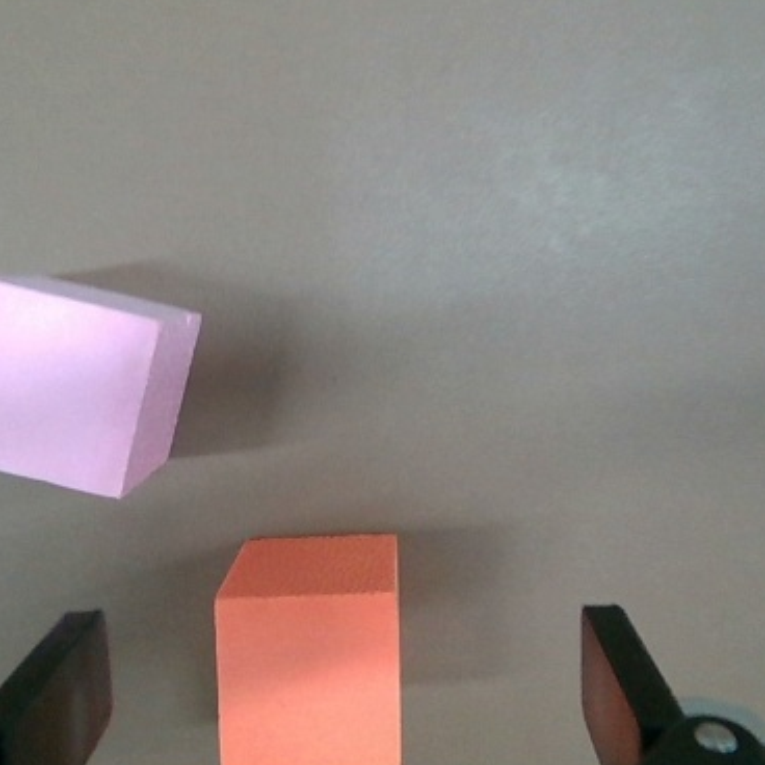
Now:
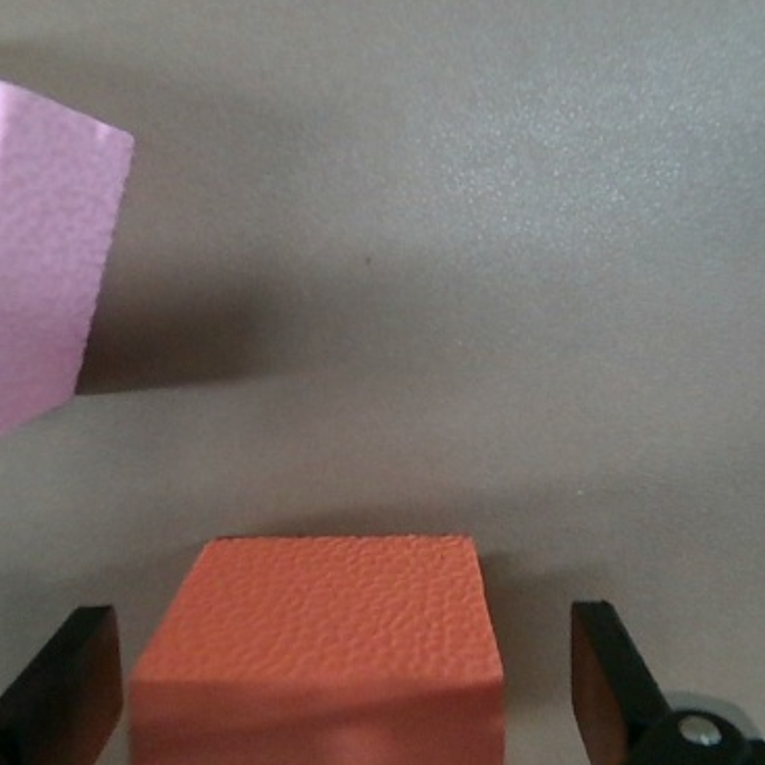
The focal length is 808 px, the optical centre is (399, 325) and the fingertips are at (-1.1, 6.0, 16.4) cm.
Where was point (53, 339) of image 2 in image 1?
[163, 429]
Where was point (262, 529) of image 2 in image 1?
[276, 532]
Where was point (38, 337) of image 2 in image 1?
[159, 430]
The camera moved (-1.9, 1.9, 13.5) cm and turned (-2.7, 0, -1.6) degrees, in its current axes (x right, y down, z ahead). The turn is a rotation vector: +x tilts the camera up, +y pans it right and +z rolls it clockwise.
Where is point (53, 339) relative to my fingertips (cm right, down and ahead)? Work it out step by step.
Same point in image 1: (163, 429)
Lens distortion: small
Corrected for the turn = (163, 429) rotated by (2.7, 0, 1.6) degrees = (162, 384)
Parallax in x = 162 - 53 = 109 px
Pixels from centre = 162 - 399 = -237 px
Depth = (focal length × move right - pixels from centre × move ahead) / parallax = (808 × (-1.9) - (-237) × 13.5) / 109 = (-1535.2 - (-3199.5)) / 109 = 1664.3 / 109 = 15.3 cm
Right of the camera = (x - centre x) × depth / focal length = (53 - 399) × 15.3 / 808 = -6.6 cm
Down from the camera = (y - centre y) × depth / focal length = (339 - 325) × 15.3 / 808 = 0.3 cm
From the fingertips = (right, down, depth) - fingertips = (-6.6, 0.3, 15.3) - (-1.1, 6.0, 16.4) = (-5.5, -5.7, -1.1) cm
Between the fingers? no
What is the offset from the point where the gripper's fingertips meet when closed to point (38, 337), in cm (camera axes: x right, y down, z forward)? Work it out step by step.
Same point in image 1: (159, 430)
Lens distortion: small
Corrected for the turn = (159, 430) rotated by (2.7, 0, 1.6) degrees = (158, 385)
Parallax in x = 158 - 38 = 120 px
Pixels from centre = 158 - 399 = -241 px
Depth = (focal length × move right - pixels from centre × move ahead) / parallax = (808 × (-1.9) - (-241) × 13.5) / 120 = (-1535.2 - (-3253.5)) / 120 = 1718.3 / 120 = 14.3 cm
Right of the camera = (x - centre x) × depth / focal length = (38 - 399) × 14.3 / 808 = -6.4 cm
Down from the camera = (y - centre y) × depth / focal length = (337 - 325) × 14.3 / 808 = 0.2 cm
From the fingertips = (right, down, depth) - fingertips = (-6.4, 0.2, 14.3) - (-1.1, 6.0, 16.4) = (-5.3, -5.8, -2.1) cm
Between the fingers? no
